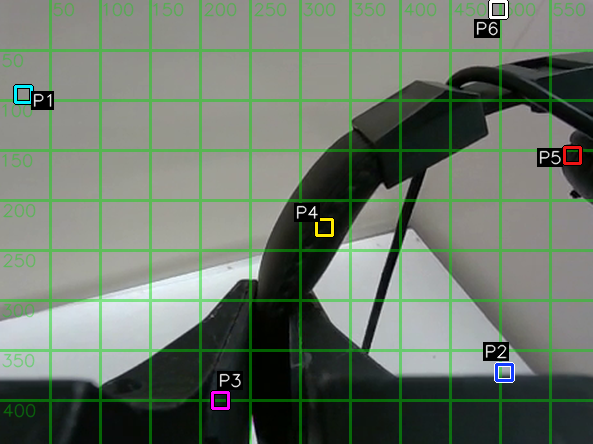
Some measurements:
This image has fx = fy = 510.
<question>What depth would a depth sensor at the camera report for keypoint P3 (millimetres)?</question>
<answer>77</answer>
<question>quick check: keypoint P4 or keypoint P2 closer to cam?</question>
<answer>keypoint P4</answer>
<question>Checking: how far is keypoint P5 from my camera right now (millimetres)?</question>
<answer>122</answer>
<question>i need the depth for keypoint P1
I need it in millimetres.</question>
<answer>480</answer>
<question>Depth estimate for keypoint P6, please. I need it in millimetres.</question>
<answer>758</answer>
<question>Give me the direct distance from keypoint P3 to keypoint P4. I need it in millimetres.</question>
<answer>44</answer>
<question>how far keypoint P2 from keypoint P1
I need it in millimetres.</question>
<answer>819</answer>
